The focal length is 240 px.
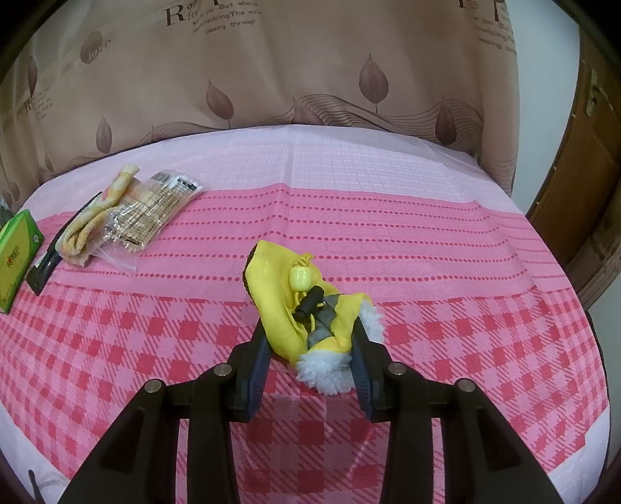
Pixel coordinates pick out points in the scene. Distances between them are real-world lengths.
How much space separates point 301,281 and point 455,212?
21.6cm

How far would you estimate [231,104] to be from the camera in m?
0.337

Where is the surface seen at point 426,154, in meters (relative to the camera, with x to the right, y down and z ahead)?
(0.200, -0.186, 0.346)

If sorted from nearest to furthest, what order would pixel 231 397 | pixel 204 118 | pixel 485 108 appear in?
1. pixel 231 397
2. pixel 485 108
3. pixel 204 118

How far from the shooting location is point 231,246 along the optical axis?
0.187 m

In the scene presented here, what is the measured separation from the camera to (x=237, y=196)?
0.768 feet

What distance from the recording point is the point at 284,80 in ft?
1.029

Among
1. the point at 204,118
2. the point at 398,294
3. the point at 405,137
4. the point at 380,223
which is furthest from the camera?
the point at 405,137

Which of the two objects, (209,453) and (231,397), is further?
(231,397)

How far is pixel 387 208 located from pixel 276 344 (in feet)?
0.588

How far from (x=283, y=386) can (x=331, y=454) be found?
0.047 metres

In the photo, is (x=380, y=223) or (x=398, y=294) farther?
(x=380, y=223)

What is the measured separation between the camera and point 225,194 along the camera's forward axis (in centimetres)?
23.7

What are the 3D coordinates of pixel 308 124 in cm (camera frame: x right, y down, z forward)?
(-0.2, -24.9, 38.1)

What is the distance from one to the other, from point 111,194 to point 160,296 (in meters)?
0.142

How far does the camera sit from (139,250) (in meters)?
0.181

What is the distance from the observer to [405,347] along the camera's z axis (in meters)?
0.133

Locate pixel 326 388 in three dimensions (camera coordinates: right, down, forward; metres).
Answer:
(0.009, 0.064, 0.109)

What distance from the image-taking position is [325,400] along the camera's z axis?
11.4cm

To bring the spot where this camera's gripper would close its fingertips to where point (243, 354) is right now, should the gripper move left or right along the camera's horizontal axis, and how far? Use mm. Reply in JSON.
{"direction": "left", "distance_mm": 28}

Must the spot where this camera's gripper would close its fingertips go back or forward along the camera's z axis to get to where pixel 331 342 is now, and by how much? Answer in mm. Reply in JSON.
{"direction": "back", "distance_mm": 20}

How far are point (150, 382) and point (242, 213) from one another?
0.574 ft

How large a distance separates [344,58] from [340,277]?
0.378 metres

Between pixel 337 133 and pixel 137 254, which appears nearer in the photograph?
pixel 137 254

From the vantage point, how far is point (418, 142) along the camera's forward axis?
378 millimetres

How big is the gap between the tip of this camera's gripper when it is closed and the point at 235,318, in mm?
52

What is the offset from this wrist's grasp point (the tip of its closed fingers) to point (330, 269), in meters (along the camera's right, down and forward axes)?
(0.014, -0.032, 0.045)
